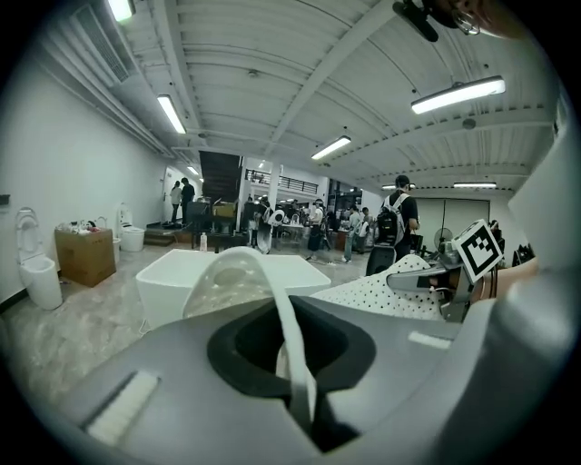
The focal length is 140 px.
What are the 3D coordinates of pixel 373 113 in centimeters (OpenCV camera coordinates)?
(145.1, -196.3, 166.6)

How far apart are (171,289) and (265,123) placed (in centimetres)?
319.7

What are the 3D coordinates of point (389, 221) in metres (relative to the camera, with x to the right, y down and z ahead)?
(1.070, -0.091, 1.237)

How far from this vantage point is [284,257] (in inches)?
64.82

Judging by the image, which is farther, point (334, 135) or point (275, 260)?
point (334, 135)

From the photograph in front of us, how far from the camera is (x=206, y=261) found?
4.139 feet

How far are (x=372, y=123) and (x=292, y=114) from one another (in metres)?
1.479

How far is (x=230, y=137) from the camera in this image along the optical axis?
3.066 meters

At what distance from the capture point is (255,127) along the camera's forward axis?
2637mm

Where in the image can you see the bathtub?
(172, 278)

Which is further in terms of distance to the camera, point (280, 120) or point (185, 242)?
point (185, 242)

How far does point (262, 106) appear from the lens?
1.938m

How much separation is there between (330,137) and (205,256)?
337.1 cm

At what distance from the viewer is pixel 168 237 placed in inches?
118.70

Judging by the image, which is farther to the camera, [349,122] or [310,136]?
[310,136]

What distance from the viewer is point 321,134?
8.817 feet

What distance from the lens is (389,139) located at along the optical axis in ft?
7.007

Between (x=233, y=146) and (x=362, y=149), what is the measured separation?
353.0cm
